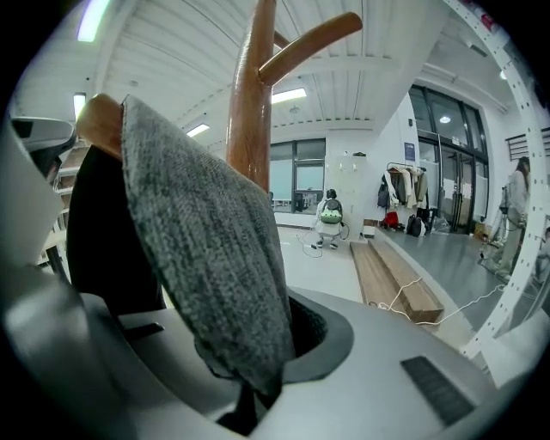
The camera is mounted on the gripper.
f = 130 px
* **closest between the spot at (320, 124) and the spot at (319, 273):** The spot at (319, 273).
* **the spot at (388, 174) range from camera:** 2.21 metres.
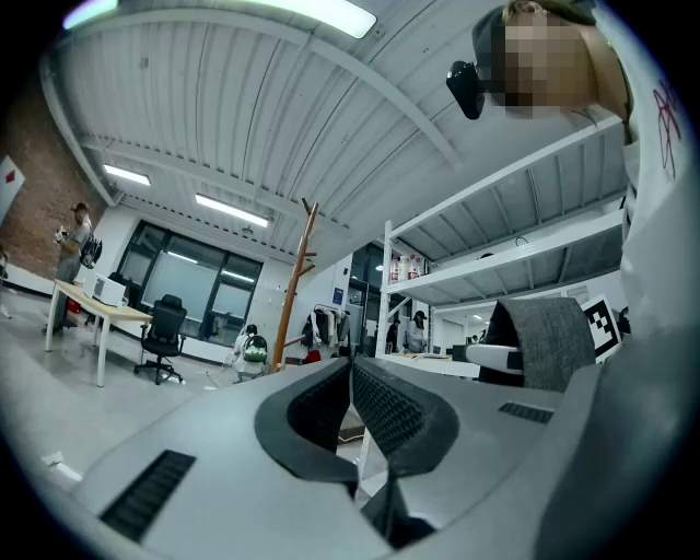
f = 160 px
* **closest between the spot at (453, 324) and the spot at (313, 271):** The spot at (313, 271).
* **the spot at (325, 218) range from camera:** 2.60 metres.
